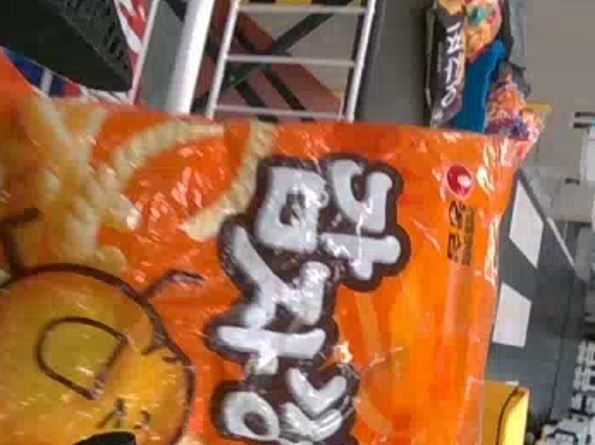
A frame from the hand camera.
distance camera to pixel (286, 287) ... 9.0 inches
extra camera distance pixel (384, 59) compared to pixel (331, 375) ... 33.8 inches
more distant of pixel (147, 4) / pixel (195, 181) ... pixel (147, 4)
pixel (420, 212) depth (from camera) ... 8.8 inches
